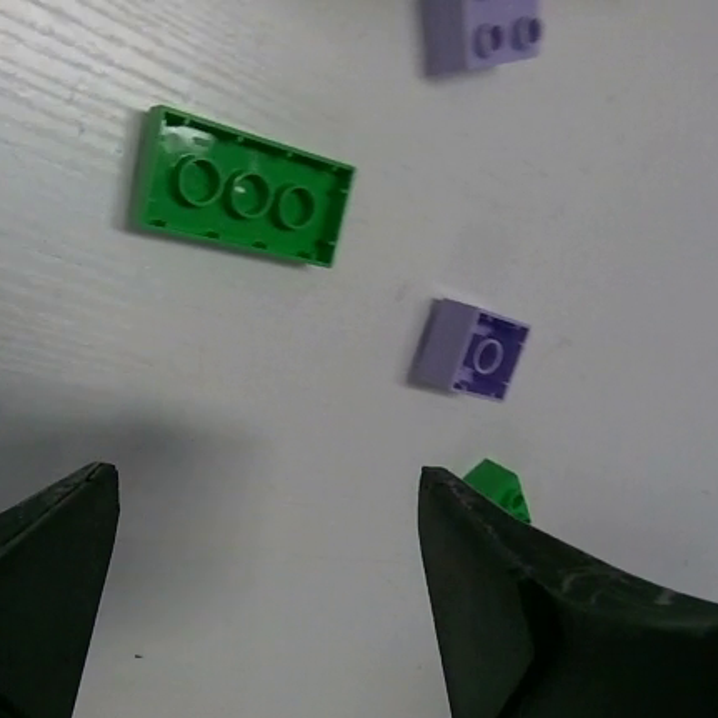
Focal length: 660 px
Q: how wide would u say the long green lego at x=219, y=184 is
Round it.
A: About 3 cm.
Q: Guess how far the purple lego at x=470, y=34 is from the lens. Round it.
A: About 20 cm.
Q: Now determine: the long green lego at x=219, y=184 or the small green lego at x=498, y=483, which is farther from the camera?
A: The small green lego.
